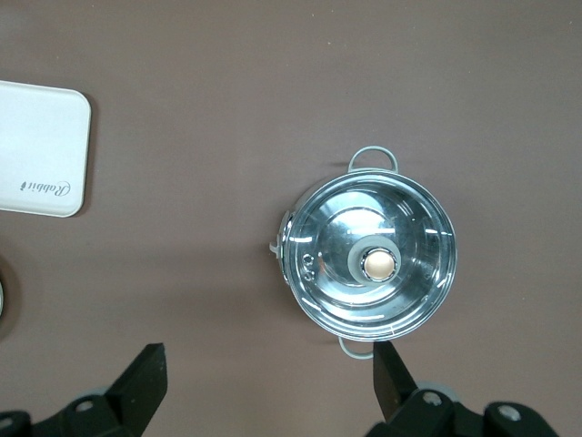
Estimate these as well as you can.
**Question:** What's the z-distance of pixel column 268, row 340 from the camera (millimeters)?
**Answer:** I'd estimate 635 mm.

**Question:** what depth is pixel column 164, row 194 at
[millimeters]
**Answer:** Depth: 618 mm.

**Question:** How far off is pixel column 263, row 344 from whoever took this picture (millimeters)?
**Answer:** The camera is 636 mm from pixel column 263, row 344.

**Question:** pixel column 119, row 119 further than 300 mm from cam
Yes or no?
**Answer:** yes

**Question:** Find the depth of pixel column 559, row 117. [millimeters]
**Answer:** 605 mm, roughly.

